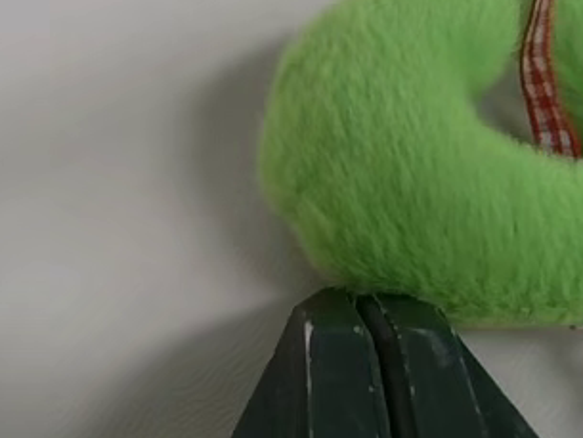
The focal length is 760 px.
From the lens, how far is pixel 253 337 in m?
0.108

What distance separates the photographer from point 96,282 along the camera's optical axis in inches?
4.46

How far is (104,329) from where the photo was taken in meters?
0.110

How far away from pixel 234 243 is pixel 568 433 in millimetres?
55

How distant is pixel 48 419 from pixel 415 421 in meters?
0.059

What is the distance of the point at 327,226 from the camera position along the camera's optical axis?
0.290 ft

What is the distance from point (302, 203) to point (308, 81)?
1.5 centimetres

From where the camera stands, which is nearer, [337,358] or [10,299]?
[337,358]

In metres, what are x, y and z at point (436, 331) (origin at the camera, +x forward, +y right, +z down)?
(0.080, 0.015, 0.012)

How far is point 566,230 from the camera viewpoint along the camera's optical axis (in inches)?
3.26

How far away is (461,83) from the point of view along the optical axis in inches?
3.70

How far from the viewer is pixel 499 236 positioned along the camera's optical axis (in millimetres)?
83

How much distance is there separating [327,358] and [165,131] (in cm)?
6.2

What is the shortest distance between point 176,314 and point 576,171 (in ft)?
0.190

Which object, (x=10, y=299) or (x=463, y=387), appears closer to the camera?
(x=463, y=387)

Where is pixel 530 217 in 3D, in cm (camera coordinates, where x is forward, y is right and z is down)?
(8.3, 2.6, 0.0)

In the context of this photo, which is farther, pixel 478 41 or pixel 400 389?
pixel 478 41

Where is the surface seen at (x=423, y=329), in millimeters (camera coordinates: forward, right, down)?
(80, 14, 12)

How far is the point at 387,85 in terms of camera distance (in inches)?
3.51

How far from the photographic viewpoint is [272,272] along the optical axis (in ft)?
0.369
